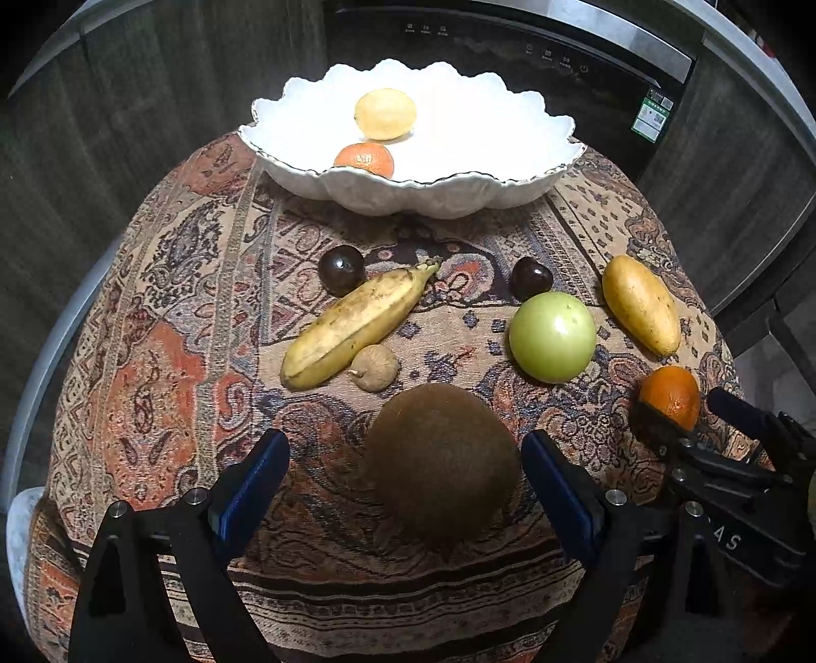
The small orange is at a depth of 19.1 cm.
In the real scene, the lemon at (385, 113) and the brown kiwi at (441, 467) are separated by 28.3 cm, point to point.
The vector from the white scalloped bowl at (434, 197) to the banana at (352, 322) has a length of 8.2 cm.
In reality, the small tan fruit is 2.4 cm wide.
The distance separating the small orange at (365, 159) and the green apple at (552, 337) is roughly 16.8 cm.
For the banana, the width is 2.9 cm.
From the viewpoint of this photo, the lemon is 22.7 cm away.
